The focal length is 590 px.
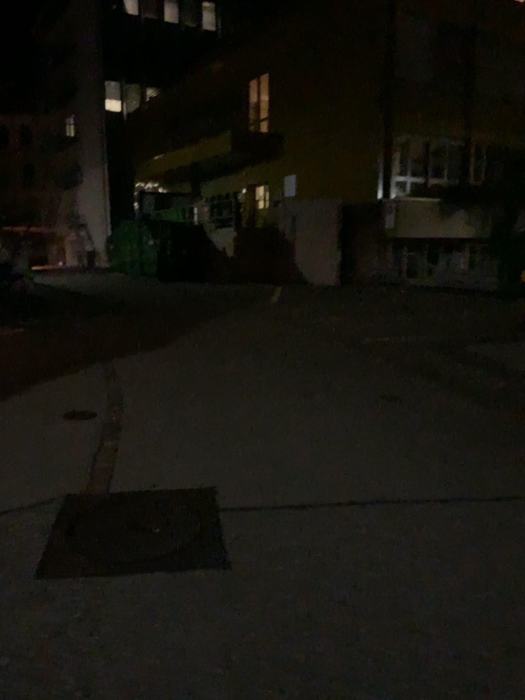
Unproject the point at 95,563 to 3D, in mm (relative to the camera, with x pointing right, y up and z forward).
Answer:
(-739, -985, 2611)

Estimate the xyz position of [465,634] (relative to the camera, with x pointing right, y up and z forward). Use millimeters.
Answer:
(769, -1104, 2213)

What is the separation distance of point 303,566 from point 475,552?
85cm

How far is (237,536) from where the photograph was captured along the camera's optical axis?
290cm

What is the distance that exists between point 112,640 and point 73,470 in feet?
5.52

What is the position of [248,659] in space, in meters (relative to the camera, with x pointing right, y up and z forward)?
(-0.04, -1.10, 2.04)

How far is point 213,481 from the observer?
3559 millimetres

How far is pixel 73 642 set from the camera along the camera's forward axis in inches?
83.2

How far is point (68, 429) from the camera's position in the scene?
4293 millimetres

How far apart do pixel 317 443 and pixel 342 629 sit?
2012 mm

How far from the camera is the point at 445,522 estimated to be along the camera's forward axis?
10.2 ft

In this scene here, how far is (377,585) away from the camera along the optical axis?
99.0 inches

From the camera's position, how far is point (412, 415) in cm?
474

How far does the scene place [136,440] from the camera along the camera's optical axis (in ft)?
13.6

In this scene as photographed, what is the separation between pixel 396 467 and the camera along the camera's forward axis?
3.84 metres

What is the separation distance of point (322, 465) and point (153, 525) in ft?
4.26
